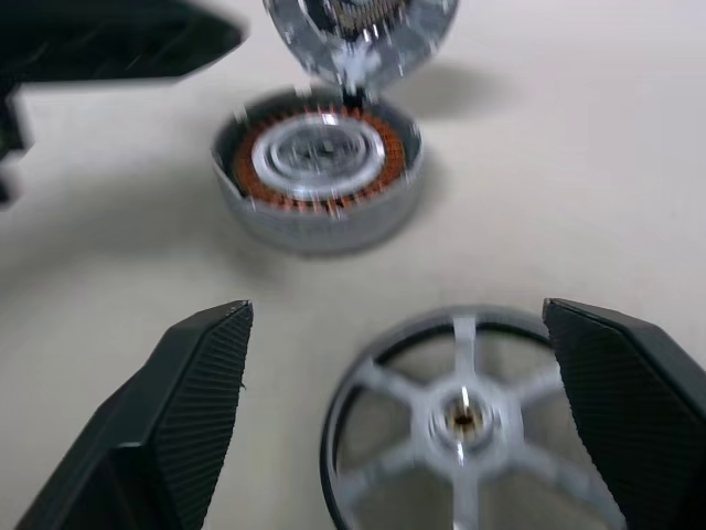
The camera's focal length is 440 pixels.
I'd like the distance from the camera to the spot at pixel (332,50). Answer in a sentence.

Measured from the camera, the spot at pixel (332,50) is 8.4 in away.

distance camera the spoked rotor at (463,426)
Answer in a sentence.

In camera coordinates, the spoked rotor at (463,426) has a depth of 4.6 in.

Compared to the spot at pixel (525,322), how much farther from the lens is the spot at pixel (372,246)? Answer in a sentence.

Relative to the camera, the spot at pixel (372,246) is deeper than the spot at pixel (525,322) by 1.1 in.

